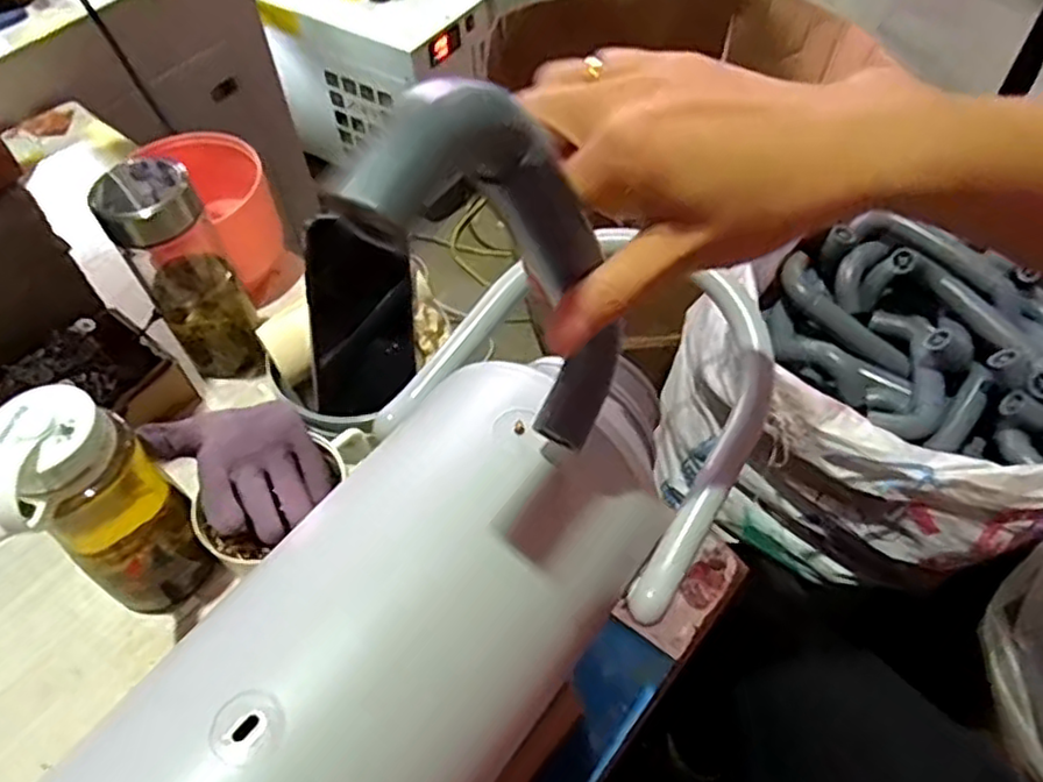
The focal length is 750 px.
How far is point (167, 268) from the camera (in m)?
0.604
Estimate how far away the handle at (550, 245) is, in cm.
28.2
